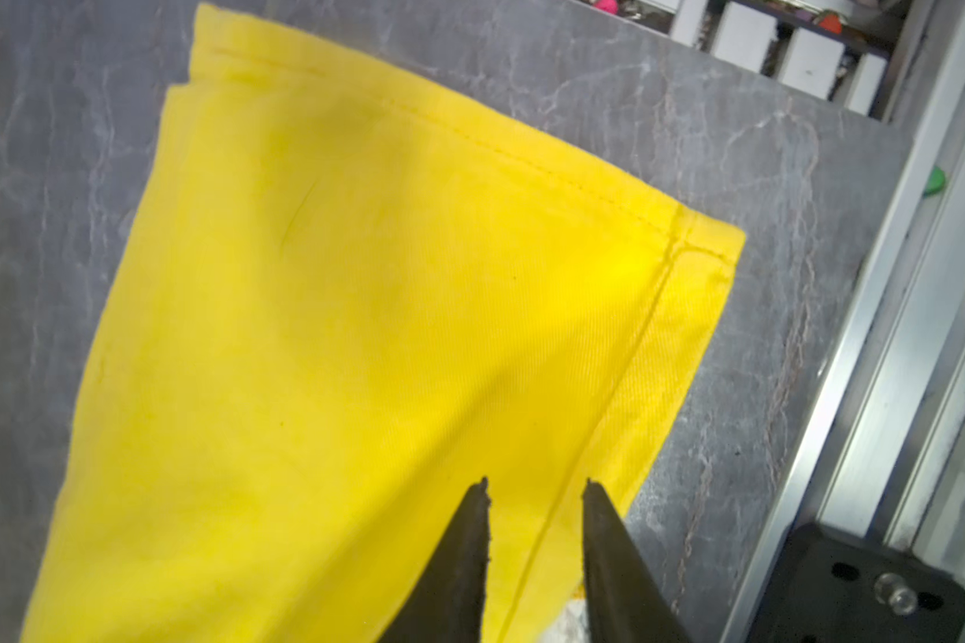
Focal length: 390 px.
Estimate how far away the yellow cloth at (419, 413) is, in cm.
14.5
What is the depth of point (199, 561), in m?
0.14
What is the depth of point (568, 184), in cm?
14.3
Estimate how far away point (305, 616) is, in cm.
14.7
